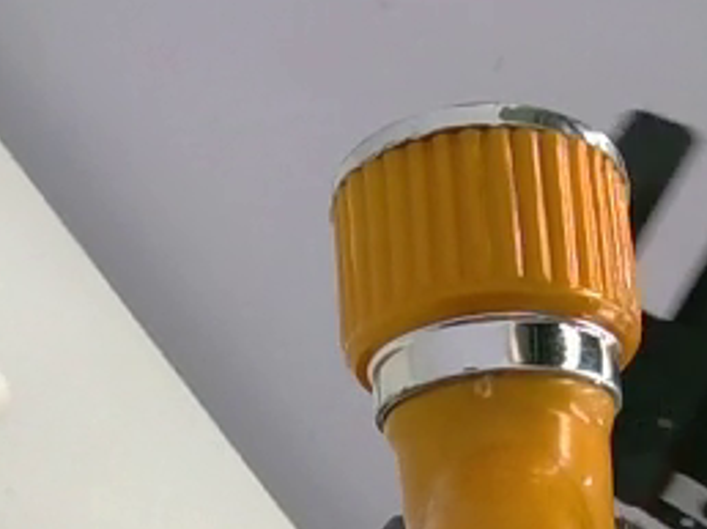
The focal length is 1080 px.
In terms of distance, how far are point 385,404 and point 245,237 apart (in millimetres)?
762

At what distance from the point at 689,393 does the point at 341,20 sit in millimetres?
611

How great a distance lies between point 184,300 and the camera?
894 mm

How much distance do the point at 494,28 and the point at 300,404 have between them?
328mm

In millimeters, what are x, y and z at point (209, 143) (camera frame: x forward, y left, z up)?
(879, 107, 90)

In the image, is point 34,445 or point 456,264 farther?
point 34,445

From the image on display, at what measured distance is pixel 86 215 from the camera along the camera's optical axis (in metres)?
0.91

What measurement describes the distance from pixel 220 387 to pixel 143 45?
0.27 meters

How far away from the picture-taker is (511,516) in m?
0.11

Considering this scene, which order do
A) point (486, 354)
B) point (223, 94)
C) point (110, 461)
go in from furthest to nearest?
point (223, 94) > point (110, 461) > point (486, 354)

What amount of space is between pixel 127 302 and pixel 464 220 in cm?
80.7

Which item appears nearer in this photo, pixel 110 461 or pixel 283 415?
pixel 110 461

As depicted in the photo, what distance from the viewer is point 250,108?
868mm

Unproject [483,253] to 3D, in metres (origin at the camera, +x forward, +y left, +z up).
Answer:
(0.119, -0.014, 0.001)

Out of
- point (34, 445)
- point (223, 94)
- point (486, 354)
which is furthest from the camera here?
point (223, 94)

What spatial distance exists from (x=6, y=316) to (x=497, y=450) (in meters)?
0.65

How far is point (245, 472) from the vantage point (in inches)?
33.14

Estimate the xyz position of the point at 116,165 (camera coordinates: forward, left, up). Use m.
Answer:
(0.897, 0.180, 0.073)

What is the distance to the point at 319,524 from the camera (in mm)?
885

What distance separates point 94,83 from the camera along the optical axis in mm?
895

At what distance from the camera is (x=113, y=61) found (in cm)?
89.0

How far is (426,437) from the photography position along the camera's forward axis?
4.60 inches

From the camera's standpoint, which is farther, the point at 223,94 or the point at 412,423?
the point at 223,94
